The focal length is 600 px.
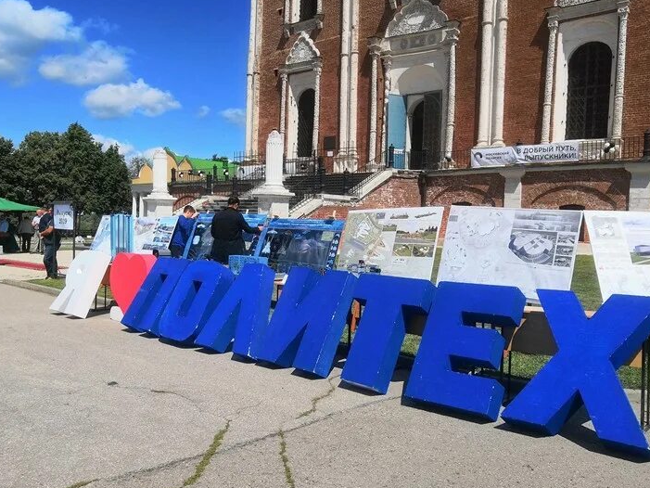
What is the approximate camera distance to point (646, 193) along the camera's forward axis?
18151 mm

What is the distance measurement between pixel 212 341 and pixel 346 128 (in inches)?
849

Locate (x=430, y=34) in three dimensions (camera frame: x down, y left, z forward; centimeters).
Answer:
(-883, -446, 2540)

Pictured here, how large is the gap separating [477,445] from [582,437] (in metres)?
0.93

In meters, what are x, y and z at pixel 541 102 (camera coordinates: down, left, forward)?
(-5.22, -8.01, 22.18)

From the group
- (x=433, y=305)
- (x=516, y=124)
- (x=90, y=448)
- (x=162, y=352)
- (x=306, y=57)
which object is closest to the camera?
(x=90, y=448)

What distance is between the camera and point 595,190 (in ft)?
63.0

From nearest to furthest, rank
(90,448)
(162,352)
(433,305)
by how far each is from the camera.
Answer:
(90,448), (433,305), (162,352)

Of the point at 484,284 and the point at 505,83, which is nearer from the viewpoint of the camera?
the point at 484,284

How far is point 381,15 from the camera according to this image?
27.0m

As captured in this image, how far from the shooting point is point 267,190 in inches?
690

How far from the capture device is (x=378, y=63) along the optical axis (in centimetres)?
2698

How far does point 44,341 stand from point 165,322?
1.61 meters

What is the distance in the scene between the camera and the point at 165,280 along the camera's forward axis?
28.2 ft

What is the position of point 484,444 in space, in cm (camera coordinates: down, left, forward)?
(152, -121, 457)

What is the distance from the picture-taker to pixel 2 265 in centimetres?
1988

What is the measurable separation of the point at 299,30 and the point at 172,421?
91.9 feet

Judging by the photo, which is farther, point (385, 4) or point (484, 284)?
point (385, 4)

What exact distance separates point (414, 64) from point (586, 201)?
10.4 metres

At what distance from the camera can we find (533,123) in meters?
22.4

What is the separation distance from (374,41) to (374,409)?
24067mm

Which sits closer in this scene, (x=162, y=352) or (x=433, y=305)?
(x=433, y=305)

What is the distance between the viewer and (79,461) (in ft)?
13.4
